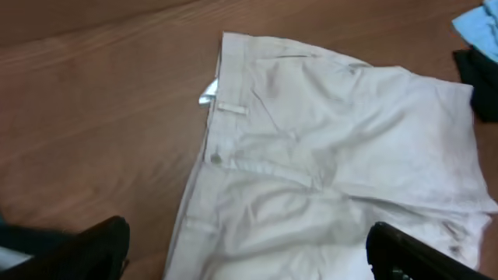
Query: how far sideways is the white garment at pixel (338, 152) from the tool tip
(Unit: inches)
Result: Right by 5.6 in
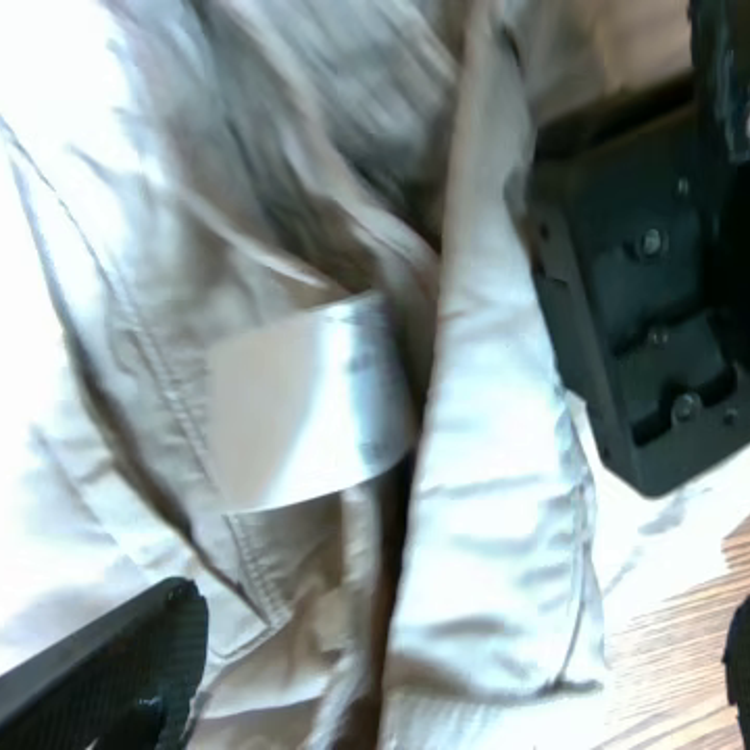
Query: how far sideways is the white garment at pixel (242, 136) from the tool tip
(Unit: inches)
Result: Left by 2.6 in
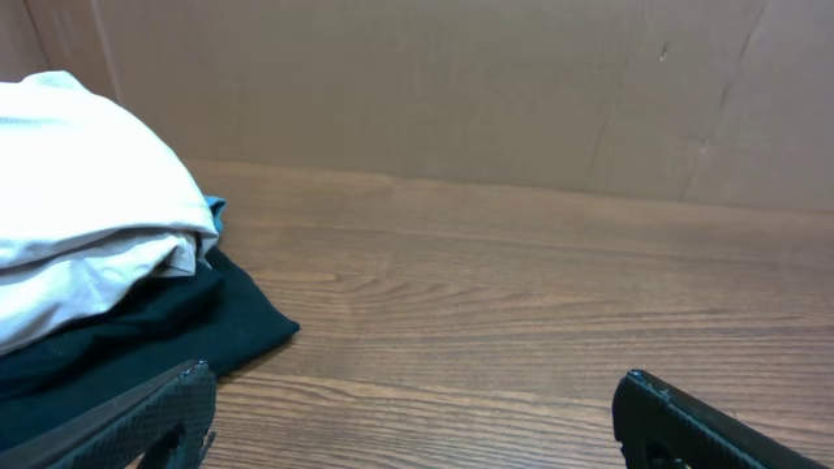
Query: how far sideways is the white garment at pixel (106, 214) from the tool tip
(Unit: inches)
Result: Left by 7.0 in
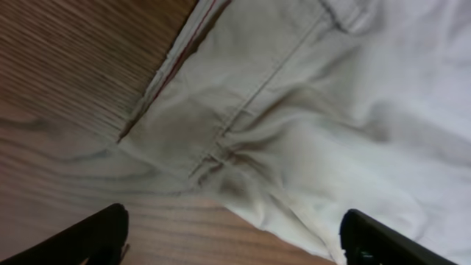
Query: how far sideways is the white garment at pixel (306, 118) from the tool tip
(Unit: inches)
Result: Right by 1.7 in
